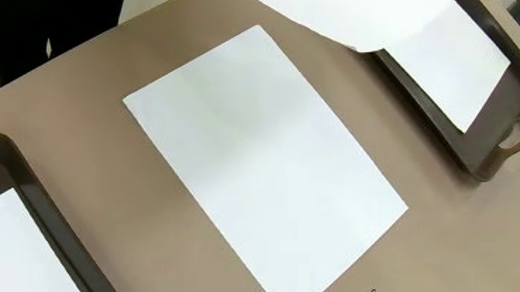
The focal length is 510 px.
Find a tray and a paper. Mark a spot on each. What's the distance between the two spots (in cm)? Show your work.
Tray: pixel (502, 130), depth ≈ 66.4 cm
Paper: pixel (271, 164), depth ≈ 56.4 cm
Difference in the image plane ≈ 37.6 cm
Depth difference = 66.4 - 56.4 = 10.0 cm
Straight-line distance = √(difference in the image plane² + depth difference²) = √(37.6² + 10.0²) = 38.9 cm
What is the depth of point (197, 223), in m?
0.52
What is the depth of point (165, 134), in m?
0.55
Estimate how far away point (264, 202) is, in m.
0.55
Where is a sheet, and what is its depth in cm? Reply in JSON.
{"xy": [453, 59], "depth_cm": 68.4}
